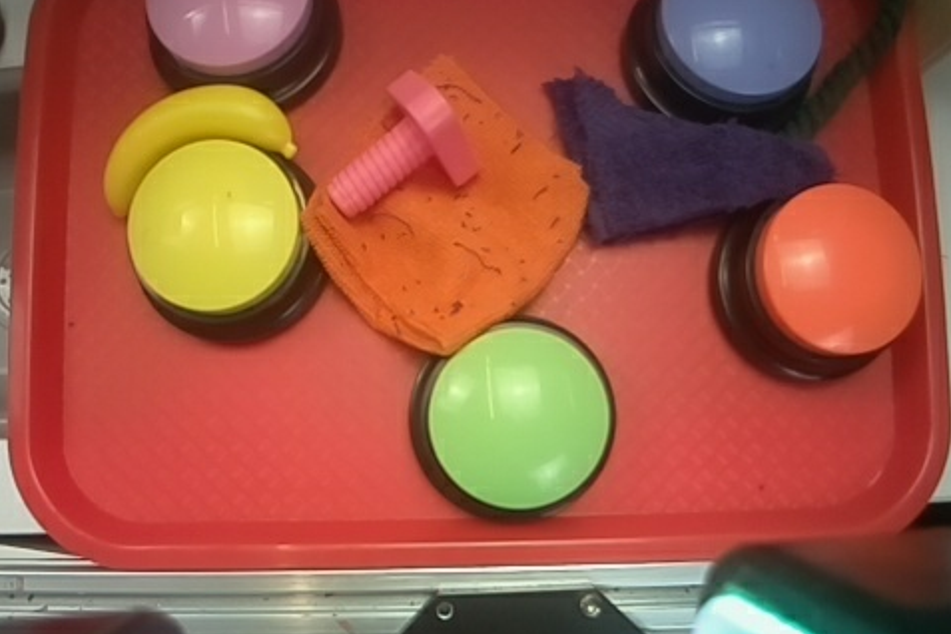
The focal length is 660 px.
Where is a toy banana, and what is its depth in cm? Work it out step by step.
Location: (184, 128)
Endpoints: (106, 170), (278, 108)
Apparent span = sqrt((278 - 106)**2 + (170 - 108)**2) = 183 px
Actual span ~ 7.5 cm
Distance from the camera = focal length * actual span / apparent span = 660 * 7.5 / 183 = 27.0 cm
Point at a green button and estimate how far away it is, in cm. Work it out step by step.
Location: (517, 413)
Endpoints: (429, 478), (603, 370)
Apparent span = sqrt((603 - 429)**2 + (478 - 370)**2) = 205 px
Actual span ~ 8.3 cm
Distance from the camera = focal length * actual span / apparent span = 660 * 8.3 / 205 = 26.7 cm
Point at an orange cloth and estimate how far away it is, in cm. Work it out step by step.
Location: (453, 246)
Endpoints: (361, 314), (525, 132)
Apparent span = sqrt((525 - 361)**2 + (314 - 132)**2) = 245 px
Actual span ~ 10.5 cm
Distance from the camera = focal length * actual span / apparent span = 660 * 10.5 / 245 = 28.3 cm
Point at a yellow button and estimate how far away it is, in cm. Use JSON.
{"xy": [218, 228], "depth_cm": 25.5}
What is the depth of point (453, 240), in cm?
26.9
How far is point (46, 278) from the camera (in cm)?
28.1
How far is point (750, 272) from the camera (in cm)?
26.7
